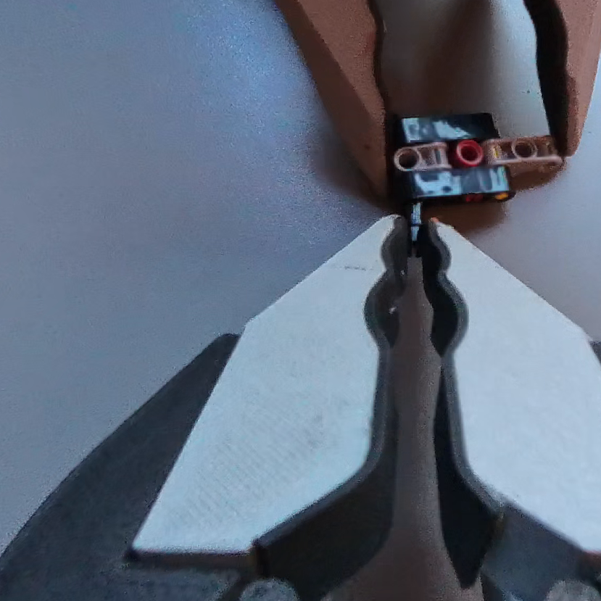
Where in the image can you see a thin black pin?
[413, 216]

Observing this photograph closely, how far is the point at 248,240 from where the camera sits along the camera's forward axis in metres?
0.17

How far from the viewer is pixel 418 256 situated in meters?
0.15

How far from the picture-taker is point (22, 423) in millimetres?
169

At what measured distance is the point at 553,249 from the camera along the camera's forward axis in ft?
0.49

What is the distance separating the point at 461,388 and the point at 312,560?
31mm

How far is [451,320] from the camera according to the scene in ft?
0.34

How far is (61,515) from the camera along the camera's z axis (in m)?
0.07

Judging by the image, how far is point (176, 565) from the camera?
69 millimetres

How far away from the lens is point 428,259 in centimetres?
12.3

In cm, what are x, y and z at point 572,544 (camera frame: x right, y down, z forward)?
(3.0, 2.7, 6.1)

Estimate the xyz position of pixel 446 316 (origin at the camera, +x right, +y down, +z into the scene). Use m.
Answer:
(0.028, 0.003, 0.107)
